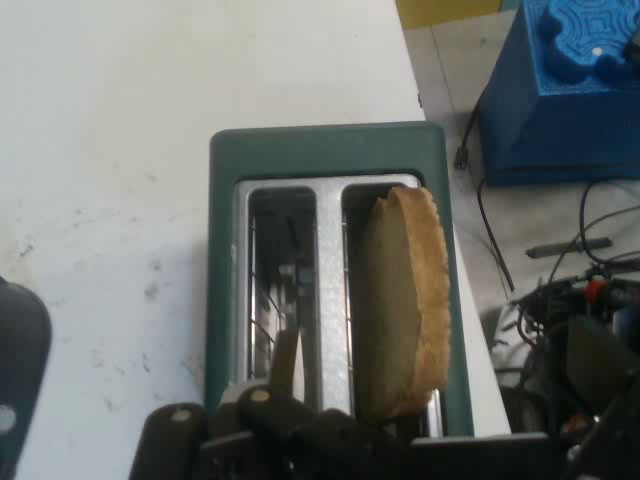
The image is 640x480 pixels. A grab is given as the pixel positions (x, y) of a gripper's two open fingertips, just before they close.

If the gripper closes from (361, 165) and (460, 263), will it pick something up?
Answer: No

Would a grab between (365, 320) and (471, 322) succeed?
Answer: Yes

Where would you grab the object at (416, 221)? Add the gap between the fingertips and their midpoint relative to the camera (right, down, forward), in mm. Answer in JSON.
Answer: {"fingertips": [[371, 296], [462, 293]], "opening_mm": 41, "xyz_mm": [43, 25, 273]}

